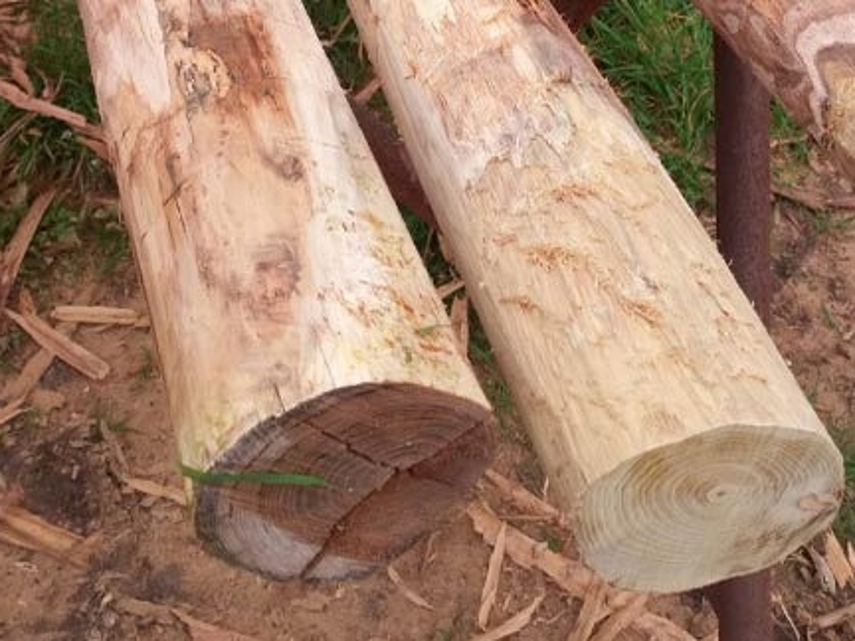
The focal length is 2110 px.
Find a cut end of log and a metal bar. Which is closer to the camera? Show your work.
Cut end of log: pixel (357, 471), depth ≈ 114.7 cm
Metal bar: pixel (743, 175), depth ≈ 149.9 cm
Depths: 114.7 < 149.9
Closer: cut end of log
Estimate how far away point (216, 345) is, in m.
1.12
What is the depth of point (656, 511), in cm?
113.6
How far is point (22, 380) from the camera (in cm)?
181.8
